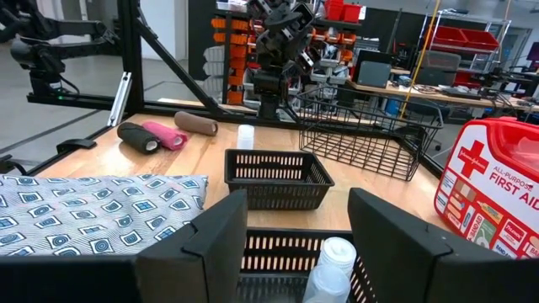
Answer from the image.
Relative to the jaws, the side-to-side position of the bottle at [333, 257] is 0.044 m right.
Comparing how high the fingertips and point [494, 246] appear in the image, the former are higher.
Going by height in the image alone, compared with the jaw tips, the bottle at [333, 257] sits lower.
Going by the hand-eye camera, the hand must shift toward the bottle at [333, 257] down.
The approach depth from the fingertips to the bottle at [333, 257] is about 0.100 m.
